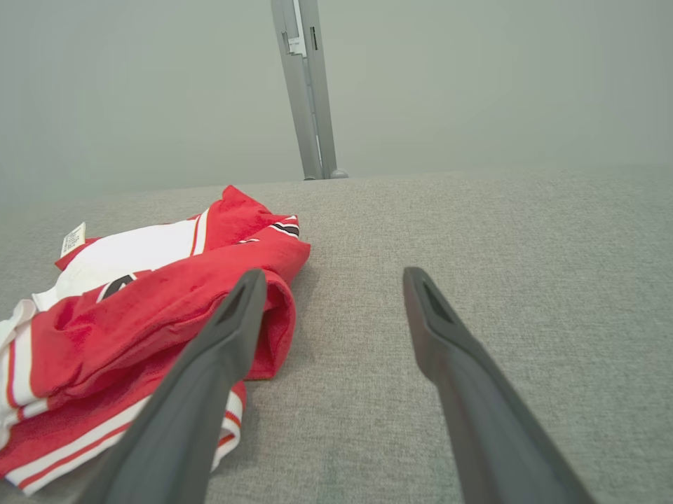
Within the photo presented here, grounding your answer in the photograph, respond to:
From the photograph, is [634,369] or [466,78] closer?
[634,369]

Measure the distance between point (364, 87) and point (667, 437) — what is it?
2.030ft

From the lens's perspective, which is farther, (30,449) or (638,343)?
(638,343)

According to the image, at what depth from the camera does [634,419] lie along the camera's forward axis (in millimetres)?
158

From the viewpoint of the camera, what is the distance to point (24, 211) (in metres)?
0.454

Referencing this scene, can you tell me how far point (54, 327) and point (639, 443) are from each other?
286mm

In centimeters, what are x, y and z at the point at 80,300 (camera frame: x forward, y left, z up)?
(18.9, 14.6, -2.8)

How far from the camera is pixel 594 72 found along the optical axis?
1.867ft

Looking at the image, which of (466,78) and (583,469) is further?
(466,78)

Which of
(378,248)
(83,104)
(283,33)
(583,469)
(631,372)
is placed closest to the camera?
(583,469)

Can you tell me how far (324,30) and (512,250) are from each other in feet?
1.704

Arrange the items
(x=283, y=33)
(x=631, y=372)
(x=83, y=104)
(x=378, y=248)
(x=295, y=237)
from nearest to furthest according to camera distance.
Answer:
(x=631, y=372)
(x=295, y=237)
(x=378, y=248)
(x=283, y=33)
(x=83, y=104)

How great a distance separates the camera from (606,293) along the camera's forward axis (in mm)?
217

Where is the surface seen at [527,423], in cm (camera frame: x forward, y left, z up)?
(6.2, -3.4, -3.1)

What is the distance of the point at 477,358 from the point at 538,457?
21 millimetres

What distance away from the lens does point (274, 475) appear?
154mm

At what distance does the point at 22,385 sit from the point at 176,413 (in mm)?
159

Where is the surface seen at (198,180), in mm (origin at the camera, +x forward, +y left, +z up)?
(768, 312, 159)

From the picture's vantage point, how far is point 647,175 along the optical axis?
0.348 m

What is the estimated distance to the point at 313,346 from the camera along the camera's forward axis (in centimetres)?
20.4

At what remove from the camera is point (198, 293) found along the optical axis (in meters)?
0.156

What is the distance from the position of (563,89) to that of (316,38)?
0.428 meters

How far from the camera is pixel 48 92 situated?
26.91 inches
